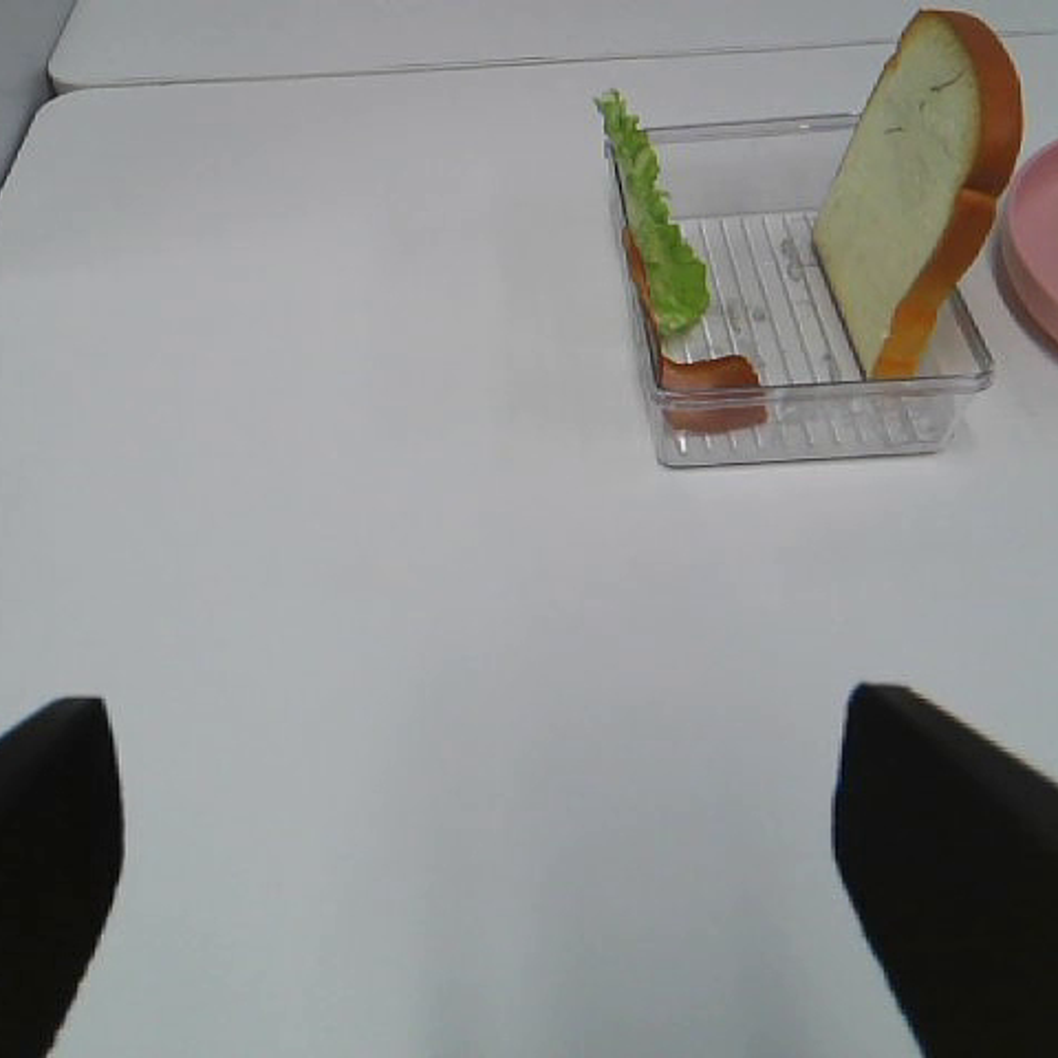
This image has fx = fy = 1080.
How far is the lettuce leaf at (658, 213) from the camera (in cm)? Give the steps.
Actual size ≈ 10.2 cm
Endpoints: (631, 112), (689, 327)
Size in pixels = √((689 - 631)² + (327 - 112)²) = 223 px
Distance from the camera = focal length · actual size / size in pixels = 1080 · 10.2 / 223 = 49.4 cm
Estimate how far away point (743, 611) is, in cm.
41.8
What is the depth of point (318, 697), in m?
0.402
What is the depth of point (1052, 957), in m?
0.082
